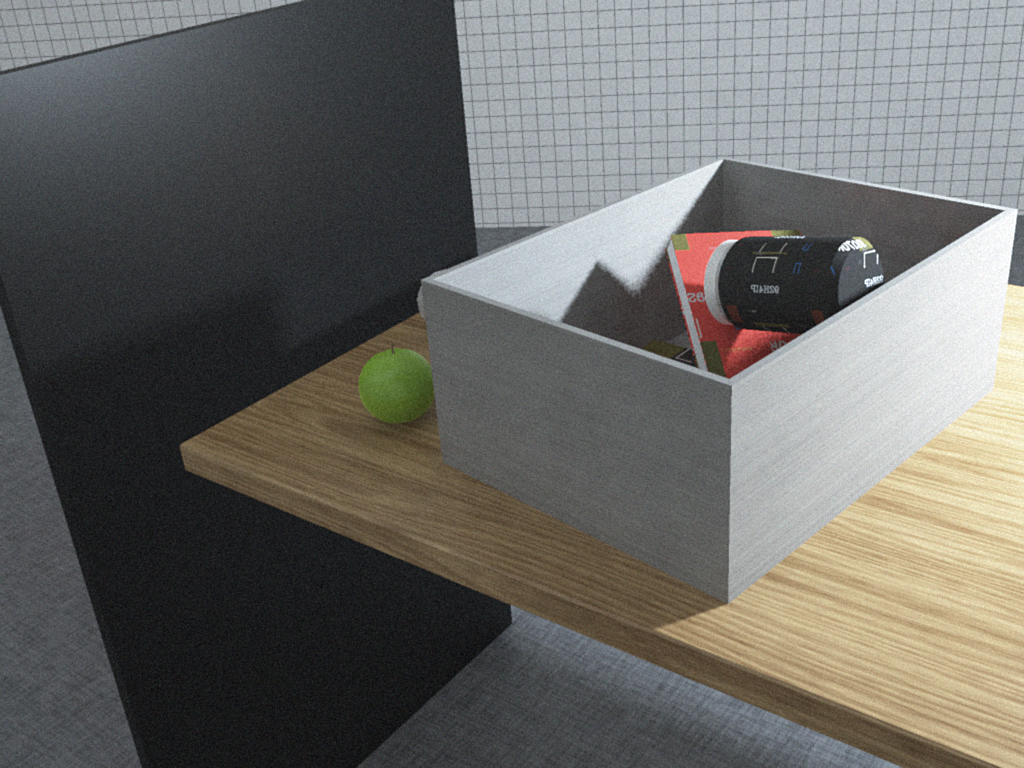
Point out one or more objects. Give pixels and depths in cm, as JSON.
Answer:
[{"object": "jar", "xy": [788, 280], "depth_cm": 87.5}]

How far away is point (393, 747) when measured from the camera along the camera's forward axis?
1.768 m

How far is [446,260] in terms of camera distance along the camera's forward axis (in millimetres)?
1638

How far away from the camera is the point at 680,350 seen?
3.517 ft

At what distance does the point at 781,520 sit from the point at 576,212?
3131 millimetres

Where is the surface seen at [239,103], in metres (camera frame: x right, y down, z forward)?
(-0.309, -0.318, 1.278)

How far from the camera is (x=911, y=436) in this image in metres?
0.918

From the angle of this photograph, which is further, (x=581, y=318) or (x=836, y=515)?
(x=581, y=318)

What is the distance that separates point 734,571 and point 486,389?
24.3 cm

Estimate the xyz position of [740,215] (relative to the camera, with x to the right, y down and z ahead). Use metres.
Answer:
(0.231, -0.171, 1.139)

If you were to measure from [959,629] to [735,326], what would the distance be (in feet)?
1.025

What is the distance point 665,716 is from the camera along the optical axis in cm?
178.4

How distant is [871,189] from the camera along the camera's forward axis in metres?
1.022

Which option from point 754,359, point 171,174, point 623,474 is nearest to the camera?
point 623,474

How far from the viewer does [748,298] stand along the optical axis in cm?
90.6

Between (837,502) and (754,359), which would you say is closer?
(837,502)

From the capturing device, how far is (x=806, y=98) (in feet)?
11.720

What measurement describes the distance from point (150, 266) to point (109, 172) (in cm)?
11.4
